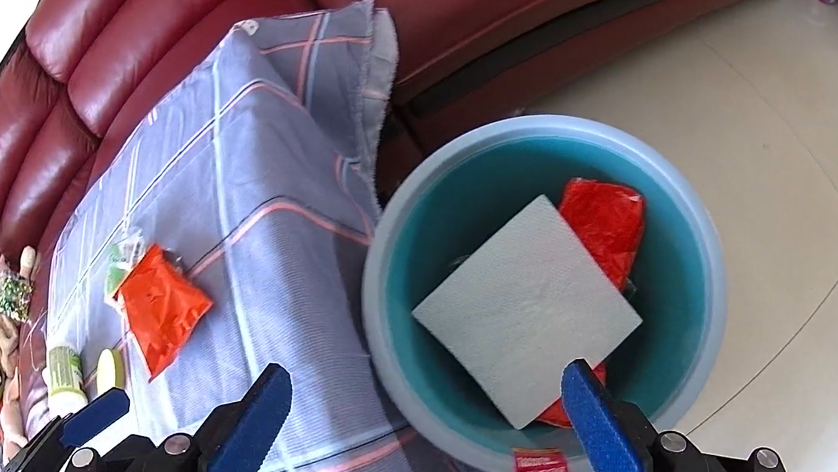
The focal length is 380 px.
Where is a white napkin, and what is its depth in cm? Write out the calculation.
Position in the image: (530, 307)
Opposite edges: (466, 370), (592, 258)
Size in the image = sqrt((592 - 466)^2 + (370 - 258)^2) = 169 px
Actual size ≈ 13.0 cm
Depth = focal length * actual size / size in the image = 380 * 13.0 / 169 = 29.2 cm
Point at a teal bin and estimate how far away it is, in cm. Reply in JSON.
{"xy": [555, 127], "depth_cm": 23.4}
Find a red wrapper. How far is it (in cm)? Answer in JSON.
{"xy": [604, 228], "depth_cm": 26.4}
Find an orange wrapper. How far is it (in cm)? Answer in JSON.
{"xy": [161, 301], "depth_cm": 21.8}
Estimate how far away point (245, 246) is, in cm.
22.7
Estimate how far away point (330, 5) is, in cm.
41.6
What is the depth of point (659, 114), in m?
0.62
